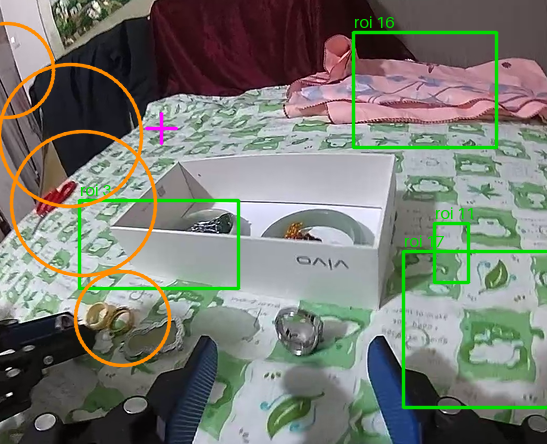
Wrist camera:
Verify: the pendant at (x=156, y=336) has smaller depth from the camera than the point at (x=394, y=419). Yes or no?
no

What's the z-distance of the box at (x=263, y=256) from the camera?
16.7 cm

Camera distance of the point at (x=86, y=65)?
79.7 cm

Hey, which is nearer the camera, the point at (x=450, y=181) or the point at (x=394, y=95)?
the point at (x=450, y=181)

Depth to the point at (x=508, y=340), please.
12.0 cm

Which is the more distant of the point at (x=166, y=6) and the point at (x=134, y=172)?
the point at (x=166, y=6)

